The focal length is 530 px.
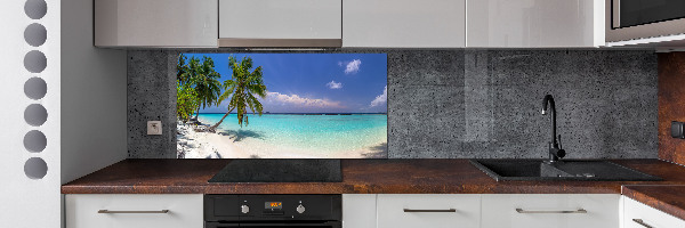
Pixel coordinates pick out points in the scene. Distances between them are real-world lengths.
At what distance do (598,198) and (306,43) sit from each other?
1314 mm

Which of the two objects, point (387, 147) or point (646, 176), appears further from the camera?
point (387, 147)

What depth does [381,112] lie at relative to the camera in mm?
2727

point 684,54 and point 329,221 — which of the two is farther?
point 684,54

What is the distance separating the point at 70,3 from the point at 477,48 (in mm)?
1700

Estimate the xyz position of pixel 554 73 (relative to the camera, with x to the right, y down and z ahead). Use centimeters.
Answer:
(108, -21, 270)

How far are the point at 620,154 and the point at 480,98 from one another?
0.77 m

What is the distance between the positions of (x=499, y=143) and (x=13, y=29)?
2230 mm

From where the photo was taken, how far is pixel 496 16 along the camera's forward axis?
2295mm

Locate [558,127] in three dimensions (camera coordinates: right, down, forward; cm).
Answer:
(111, 7, 271)

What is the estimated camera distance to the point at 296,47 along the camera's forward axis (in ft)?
7.57

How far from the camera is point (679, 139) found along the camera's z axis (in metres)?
2.51

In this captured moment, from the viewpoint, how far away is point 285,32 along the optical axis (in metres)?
2.29

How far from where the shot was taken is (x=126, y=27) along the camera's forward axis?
2.27 meters

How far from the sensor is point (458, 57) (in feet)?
8.85

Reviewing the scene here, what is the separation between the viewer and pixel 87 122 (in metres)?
2.25

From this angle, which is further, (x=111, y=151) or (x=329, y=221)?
(x=111, y=151)

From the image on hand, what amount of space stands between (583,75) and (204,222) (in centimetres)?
197

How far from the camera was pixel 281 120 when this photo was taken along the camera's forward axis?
2.72 metres

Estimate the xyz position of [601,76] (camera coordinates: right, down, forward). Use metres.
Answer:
(1.31, -0.19, 2.69)

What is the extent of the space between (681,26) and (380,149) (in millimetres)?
1407
